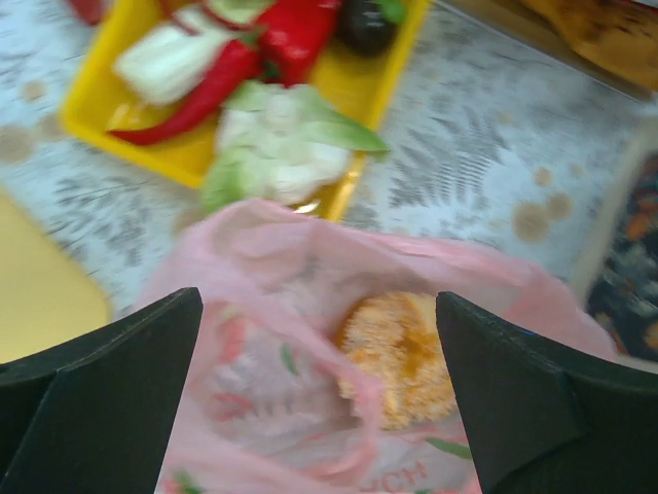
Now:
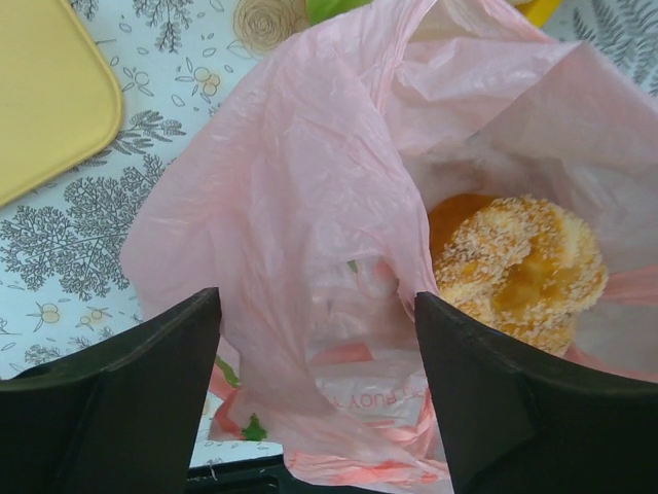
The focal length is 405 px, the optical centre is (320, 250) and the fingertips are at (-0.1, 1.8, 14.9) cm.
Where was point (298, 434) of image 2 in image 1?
out of view
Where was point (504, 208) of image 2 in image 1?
[370, 304]
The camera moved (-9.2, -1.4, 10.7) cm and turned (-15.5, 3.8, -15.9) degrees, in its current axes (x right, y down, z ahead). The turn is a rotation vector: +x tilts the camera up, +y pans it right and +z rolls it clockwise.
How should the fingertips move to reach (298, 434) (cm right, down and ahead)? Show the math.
In image 1: out of view, so can't triangulate
Estimated depth: about 17.6 cm
Right of the camera = (x - centre x) * depth / focal length = (298 - 320) * 17.6 / 405 = -1.0 cm
Down from the camera = (y - centre y) * depth / focal length = (434 - 250) * 17.6 / 405 = 8.0 cm
From the fingertips = (right, down, depth) - fingertips = (-1.0, 8.0, 17.6) - (-0.1, 1.8, 14.9) = (-0.9, 6.2, 2.7) cm
Would closing now pinch that exact spot? no
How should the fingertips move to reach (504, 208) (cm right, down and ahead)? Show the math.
In image 1: (370, 304)
Lens distortion: small
Without the rotation = (370, 304) rotated by (15.5, -3.8, 15.9) degrees = (342, 203)
Disparity in x = 342 - 504 = -162 px
Pixels from centre = 342 - 320 = 22 px
Depth = (focal length * move right - pixels from centre * move ahead) / disparity = (405 * (-9.2) - 22 * 10.7) / (-162) = (-3726 - 235.4) / (-162) = -3961.4 / (-162) = 24.5 cm
Right of the camera = (x - centre x) * depth / focal length = (504 - 320) * 24.5 / 405 = 11.1 cm
Down from the camera = (y - centre y) * depth / focal length = (208 - 250) * 24.5 / 405 = -2.5 cm
From the fingertips = (right, down, depth) - fingertips = (11.1, -2.5, 24.5) - (-0.1, 1.8, 14.9) = (11.2, -4.3, 9.6) cm
Would closing now pinch that exact spot? no
